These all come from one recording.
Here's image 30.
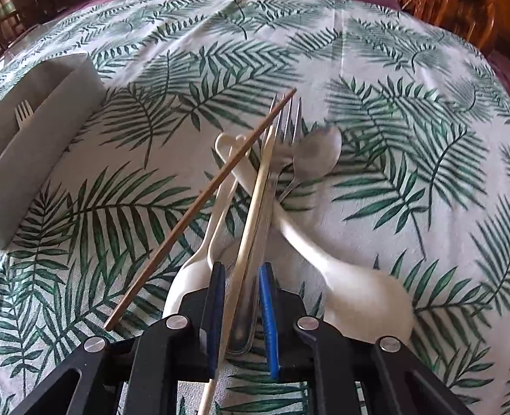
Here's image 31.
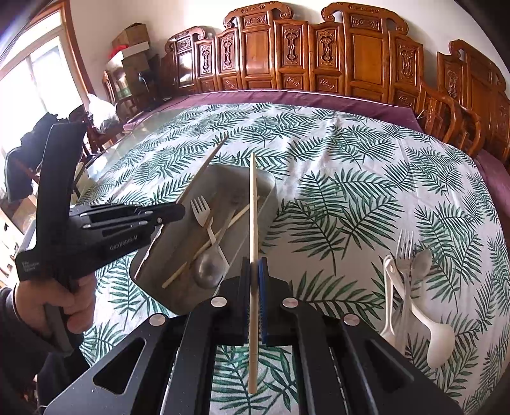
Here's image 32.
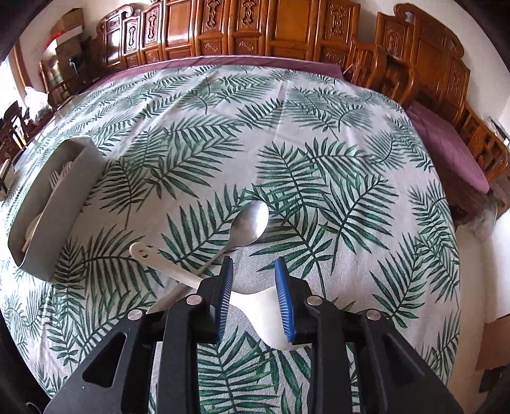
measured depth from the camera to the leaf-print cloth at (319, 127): 258mm
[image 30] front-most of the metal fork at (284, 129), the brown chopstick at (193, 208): the brown chopstick
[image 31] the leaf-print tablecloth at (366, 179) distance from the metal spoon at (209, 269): 291mm
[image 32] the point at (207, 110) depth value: 281mm
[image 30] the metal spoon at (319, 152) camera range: 174mm
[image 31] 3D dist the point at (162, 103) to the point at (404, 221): 1863mm
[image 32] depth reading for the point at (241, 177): 207mm
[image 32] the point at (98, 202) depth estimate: 192mm
